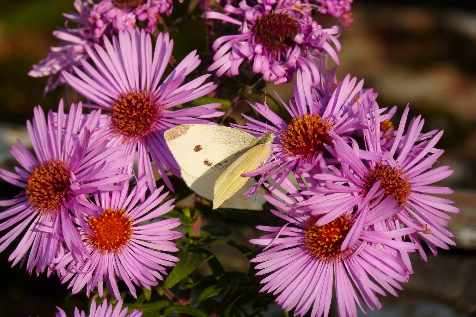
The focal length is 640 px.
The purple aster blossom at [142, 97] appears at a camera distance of nineteen centimetres.
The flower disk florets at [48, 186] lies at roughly seventeen centimetres from the camera.
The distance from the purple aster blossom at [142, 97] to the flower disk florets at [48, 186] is four centimetres.
